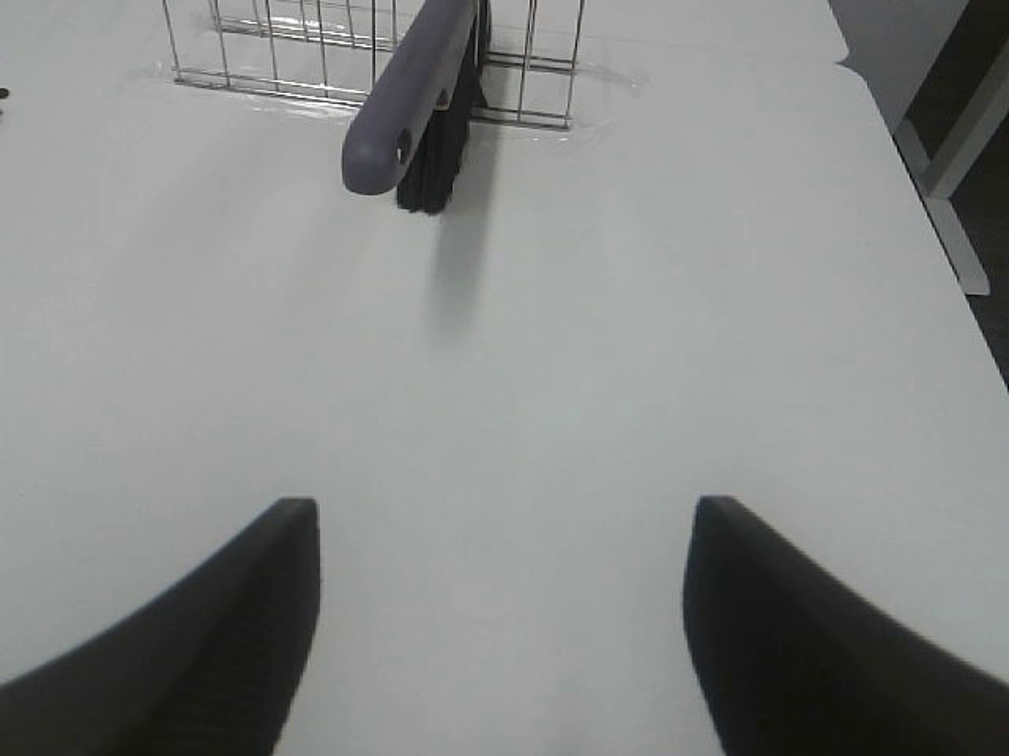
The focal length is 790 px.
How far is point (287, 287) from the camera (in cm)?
47.4
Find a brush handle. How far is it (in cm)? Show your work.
Location: (415, 85)
Opposite edges: (381, 76), (434, 108)
Size in the image = √((434 - 381)² + (108 - 76)²) = 62 px
Actual size ≈ 3.3 cm
Distance from the camera = focal length · actual size / size in the image = 790 · 3.3 / 62 = 42.0 cm
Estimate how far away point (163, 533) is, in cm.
36.8
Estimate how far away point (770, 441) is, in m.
0.43
